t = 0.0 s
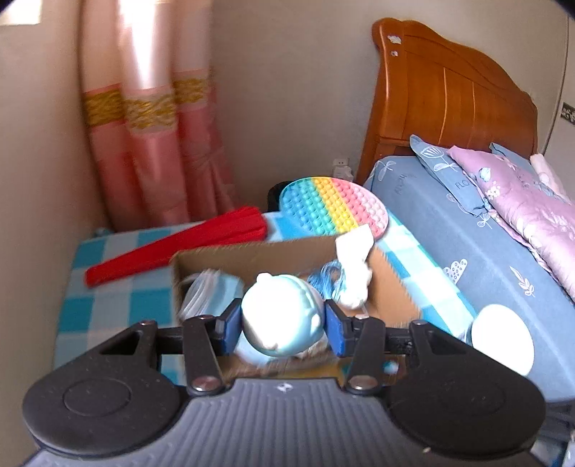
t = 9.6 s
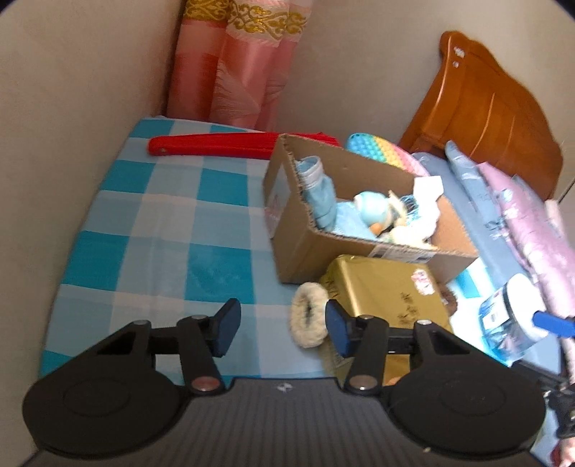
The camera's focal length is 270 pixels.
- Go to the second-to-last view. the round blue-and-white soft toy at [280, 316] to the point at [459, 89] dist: 55 inches.
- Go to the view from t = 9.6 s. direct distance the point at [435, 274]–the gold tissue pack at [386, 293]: 5 inches.
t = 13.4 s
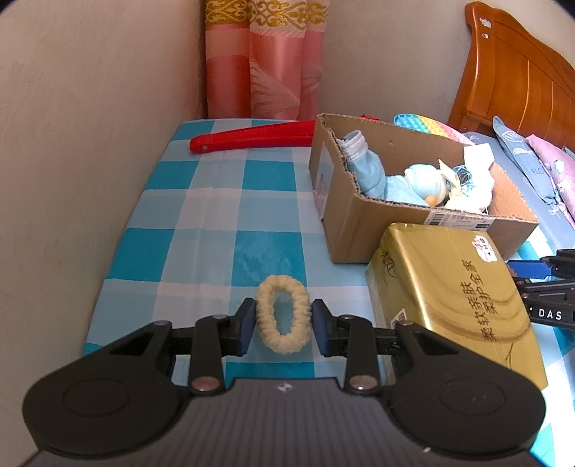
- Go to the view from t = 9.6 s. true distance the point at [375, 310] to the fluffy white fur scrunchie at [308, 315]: 2 inches.
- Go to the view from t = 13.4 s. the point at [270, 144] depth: 13 inches.
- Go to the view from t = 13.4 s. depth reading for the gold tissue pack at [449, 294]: 5 inches.
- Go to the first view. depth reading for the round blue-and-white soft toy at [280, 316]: 5 inches.
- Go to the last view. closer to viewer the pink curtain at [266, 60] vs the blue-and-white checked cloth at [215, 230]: The blue-and-white checked cloth.
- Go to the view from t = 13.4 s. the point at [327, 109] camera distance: 39 inches.
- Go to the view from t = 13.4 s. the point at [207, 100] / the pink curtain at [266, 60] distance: 7 inches.
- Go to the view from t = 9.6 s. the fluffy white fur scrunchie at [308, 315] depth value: 7 inches.
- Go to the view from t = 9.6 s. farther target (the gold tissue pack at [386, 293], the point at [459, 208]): The point at [459, 208].
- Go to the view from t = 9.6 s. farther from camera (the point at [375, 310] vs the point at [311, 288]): The point at [311, 288].
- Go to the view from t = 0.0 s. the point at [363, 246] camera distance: 12 inches.
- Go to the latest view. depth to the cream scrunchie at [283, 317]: 7 inches.
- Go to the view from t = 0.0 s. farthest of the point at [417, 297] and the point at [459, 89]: The point at [459, 89].
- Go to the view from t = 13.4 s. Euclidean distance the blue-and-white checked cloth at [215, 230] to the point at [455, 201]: 9 inches.
